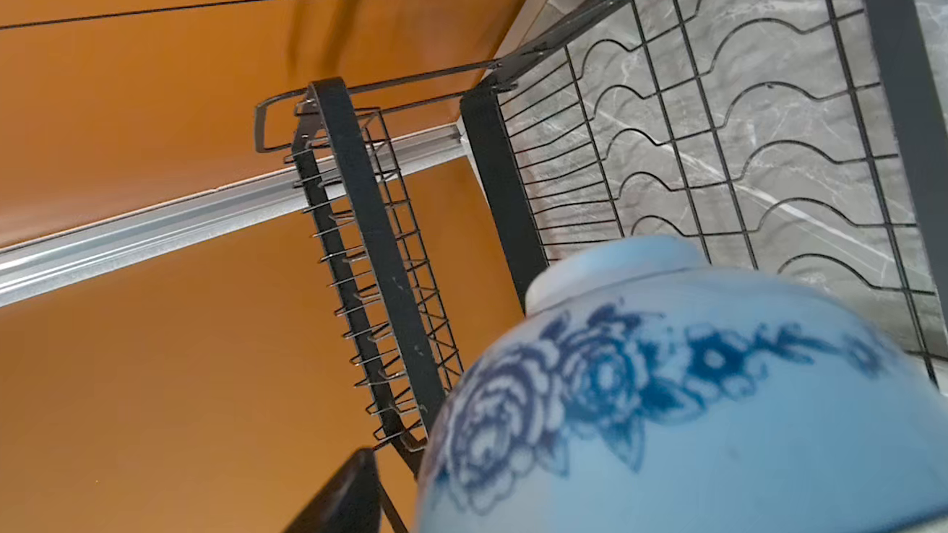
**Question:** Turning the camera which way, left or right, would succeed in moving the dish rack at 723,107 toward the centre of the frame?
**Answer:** right

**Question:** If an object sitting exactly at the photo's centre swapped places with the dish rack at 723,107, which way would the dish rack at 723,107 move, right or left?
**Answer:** left

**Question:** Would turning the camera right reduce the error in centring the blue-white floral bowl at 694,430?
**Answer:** yes

